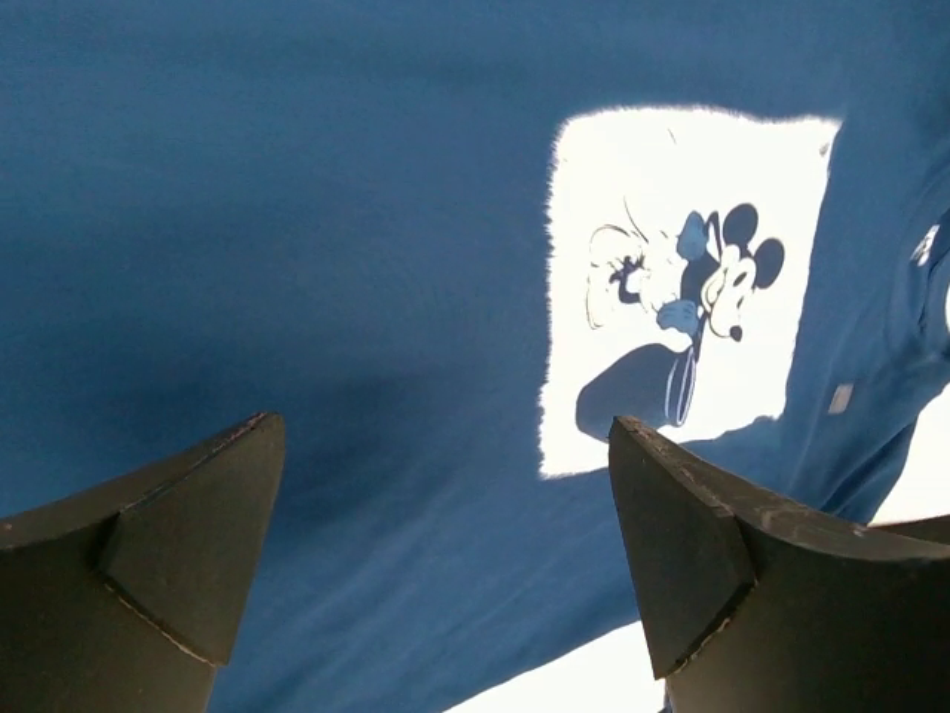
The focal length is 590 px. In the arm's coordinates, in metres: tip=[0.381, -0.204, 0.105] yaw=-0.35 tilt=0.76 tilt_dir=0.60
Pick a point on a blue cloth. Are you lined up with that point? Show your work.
Blue cloth: at (275, 204)
Going straight down, the gripper lands at: (341, 347)
Error right in the image ≈ -0.020 m
Error up in the image ≈ 0.053 m
Image right, in the arm's axes = (cos(yaw), sin(yaw)) = (cos(-0.35), sin(-0.35)) = (0.939, -0.343)
Image up, in the arm's axes = (-sin(yaw), cos(yaw)) = (0.343, 0.939)
Move = error right × image right + error up × image up = -0.020 × (0.939, -0.343) + 0.053 × (0.343, 0.939) = (-0.001, 0.057) m
New position = tip + move = (0.381, -0.204) + (-0.001, 0.057) = (0.380, -0.147) m
Distance to move = √((-0.001)² + 0.057²) = 0.057 m
Lined up (within 0.02 m)? 0.057 ≥ 0.02, so no
